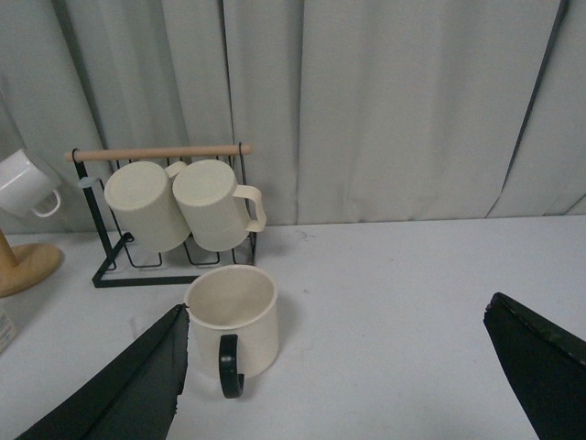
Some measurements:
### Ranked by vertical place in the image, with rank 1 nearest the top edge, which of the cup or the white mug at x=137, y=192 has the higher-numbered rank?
The cup.

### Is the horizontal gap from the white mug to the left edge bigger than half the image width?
No.

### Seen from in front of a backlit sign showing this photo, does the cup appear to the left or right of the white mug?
Right.

